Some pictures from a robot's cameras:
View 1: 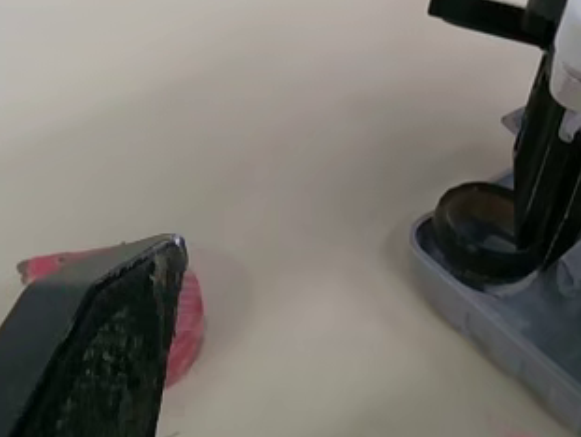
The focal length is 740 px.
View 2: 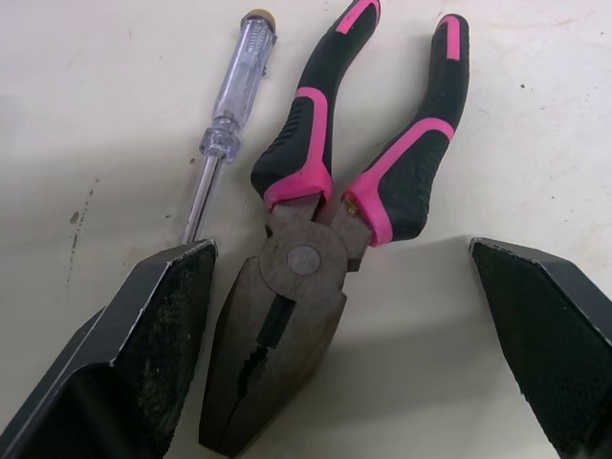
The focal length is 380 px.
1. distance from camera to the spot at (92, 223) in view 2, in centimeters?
11.3 centimeters.
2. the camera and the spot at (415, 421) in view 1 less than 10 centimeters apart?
No.
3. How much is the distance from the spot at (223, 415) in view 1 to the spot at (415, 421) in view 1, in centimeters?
6.0 centimeters.
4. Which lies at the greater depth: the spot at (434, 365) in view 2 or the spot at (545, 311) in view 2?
The spot at (434, 365) in view 2.
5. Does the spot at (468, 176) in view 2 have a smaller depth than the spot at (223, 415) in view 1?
Yes.
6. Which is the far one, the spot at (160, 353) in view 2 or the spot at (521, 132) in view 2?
The spot at (521, 132) in view 2.
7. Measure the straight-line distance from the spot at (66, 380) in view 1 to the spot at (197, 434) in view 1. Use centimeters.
17.1 centimeters.
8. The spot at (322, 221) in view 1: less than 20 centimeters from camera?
No.
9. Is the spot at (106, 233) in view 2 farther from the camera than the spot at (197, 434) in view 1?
No.
